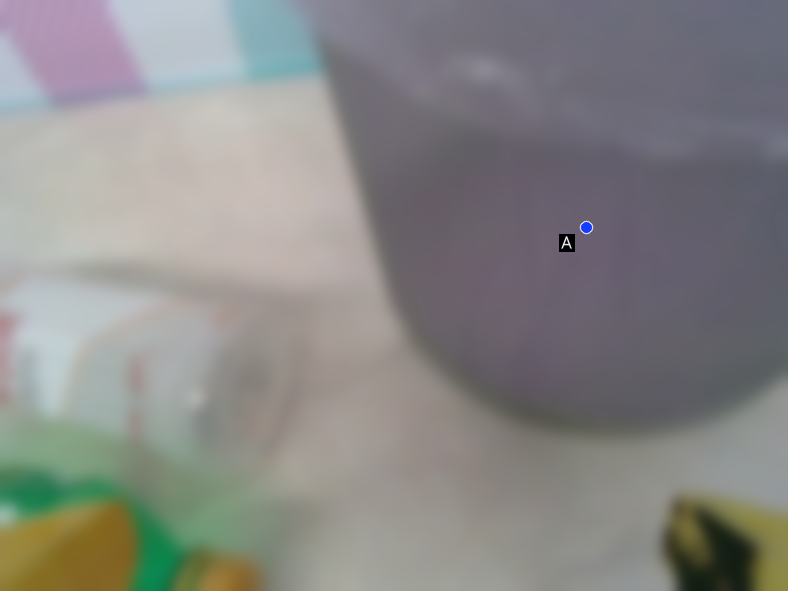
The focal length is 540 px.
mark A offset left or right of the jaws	Right: 4.2 cm
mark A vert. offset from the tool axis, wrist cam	Up: 3.9 cm
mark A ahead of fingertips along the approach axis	4.8 cm
